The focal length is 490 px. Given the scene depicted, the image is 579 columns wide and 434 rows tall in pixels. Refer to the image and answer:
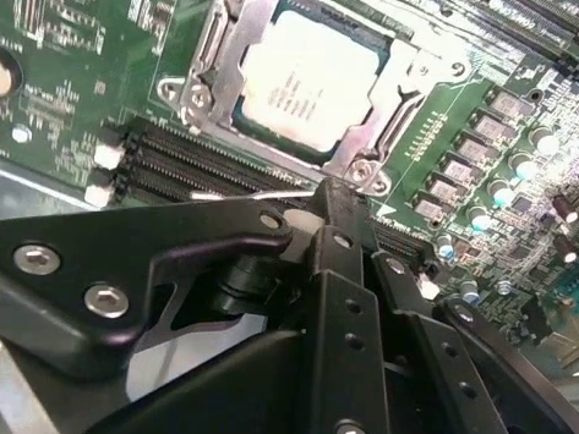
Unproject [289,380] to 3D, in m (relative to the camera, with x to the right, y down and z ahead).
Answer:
(0.000, 0.026, 0.077)

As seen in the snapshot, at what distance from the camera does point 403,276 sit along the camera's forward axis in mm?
122

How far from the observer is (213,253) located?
0.318ft

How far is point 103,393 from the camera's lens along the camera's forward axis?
6.9 cm

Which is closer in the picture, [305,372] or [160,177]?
[305,372]

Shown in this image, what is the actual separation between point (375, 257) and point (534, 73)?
105 mm

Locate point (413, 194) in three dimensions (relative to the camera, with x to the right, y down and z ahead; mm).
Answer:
(54, -10, 210)

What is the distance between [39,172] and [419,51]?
0.560 ft

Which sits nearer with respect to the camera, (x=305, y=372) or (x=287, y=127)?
(x=305, y=372)

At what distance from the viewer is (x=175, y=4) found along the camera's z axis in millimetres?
176

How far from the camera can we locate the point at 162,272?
0.283ft

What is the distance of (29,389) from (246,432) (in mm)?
30

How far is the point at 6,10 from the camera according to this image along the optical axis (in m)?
0.183

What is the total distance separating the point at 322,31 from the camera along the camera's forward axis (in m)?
0.168

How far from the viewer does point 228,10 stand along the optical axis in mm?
171

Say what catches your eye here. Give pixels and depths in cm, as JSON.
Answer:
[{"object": "metal-framed socket", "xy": [399, 95], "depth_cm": 18.0}, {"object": "cpu", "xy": [310, 75], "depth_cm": 17.7}]

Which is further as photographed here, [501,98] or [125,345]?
[501,98]

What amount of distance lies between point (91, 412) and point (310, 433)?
0.030 metres
